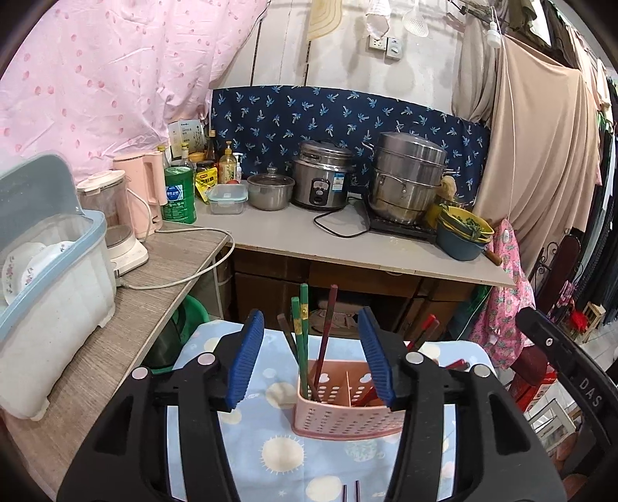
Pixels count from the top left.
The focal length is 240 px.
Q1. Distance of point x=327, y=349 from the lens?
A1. 440 millimetres

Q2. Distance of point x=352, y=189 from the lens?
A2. 1176 millimetres

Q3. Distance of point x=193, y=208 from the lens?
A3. 722 millimetres

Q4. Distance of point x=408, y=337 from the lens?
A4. 1004 millimetres

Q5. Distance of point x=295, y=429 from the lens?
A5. 286 millimetres

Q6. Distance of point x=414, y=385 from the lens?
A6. 64 millimetres

